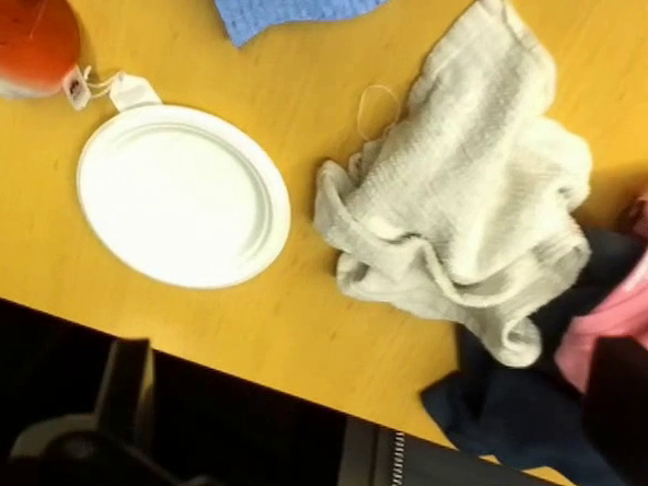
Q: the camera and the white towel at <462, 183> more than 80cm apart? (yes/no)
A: No.
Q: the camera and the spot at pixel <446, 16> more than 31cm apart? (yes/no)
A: Yes.
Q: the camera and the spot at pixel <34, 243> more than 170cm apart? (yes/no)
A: No.
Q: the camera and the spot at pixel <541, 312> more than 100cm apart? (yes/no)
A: No.
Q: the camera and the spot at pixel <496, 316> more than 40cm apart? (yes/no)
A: Yes.
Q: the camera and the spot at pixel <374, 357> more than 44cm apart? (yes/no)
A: Yes.
